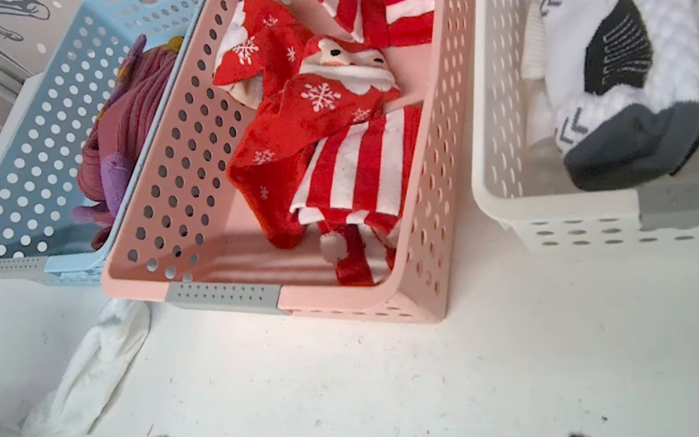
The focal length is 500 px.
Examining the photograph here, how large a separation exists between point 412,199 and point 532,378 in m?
0.11

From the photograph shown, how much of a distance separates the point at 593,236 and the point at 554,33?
0.12 meters

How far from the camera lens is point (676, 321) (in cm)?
23.9

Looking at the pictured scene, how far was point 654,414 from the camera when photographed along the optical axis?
0.23m

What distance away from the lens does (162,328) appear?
0.41 metres

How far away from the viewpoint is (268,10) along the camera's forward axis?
0.41 metres

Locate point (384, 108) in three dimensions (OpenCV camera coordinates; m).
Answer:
(0.027, -0.079, 0.375)

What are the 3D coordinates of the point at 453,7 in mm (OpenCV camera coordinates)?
(64, -122, 299)

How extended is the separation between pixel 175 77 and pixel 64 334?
240mm

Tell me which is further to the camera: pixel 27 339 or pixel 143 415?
pixel 27 339

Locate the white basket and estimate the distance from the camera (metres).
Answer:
[493, 43], 0.266 metres

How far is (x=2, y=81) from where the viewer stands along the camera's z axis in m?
0.76

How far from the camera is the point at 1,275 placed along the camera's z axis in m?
0.40

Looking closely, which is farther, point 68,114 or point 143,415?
point 68,114

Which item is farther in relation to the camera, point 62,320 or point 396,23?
point 62,320

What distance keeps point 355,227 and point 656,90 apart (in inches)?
7.37

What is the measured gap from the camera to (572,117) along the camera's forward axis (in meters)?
0.25

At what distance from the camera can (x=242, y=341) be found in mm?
361
